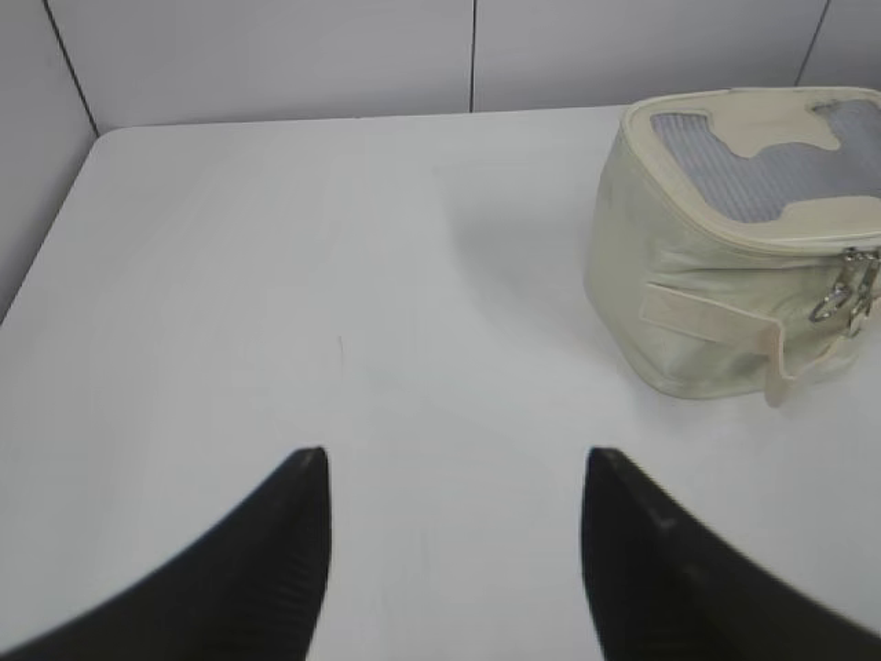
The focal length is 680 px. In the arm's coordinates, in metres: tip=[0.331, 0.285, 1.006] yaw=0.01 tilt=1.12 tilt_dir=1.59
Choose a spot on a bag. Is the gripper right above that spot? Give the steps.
Bag: pixel (735, 258)
Spot straight below the gripper: below the image
Offset right in the image ≈ 0.145 m
Offset up in the image ≈ 0.200 m
Image right, in the arm's axes = (cos(yaw), sin(yaw)) = (cos(0.01), sin(0.01)) = (1.000, 0.010)
Image up, in the arm's axes = (-sin(yaw), cos(yaw)) = (-0.010, 1.000)
Move = offset right * image right + offset up * image up = 0.145 * (1.000, 0.010) + 0.200 * (-0.010, 1.000) = (0.143, 0.201) m
Goal = tip + move = (0.331, 0.285) + (0.143, 0.201) = (0.474, 0.486) m
Length of the move = sqrt(0.143^2 + 0.201^2) = 0.247 m
Lined up (within 0.02 m)? 0.247 >= 0.02, so no
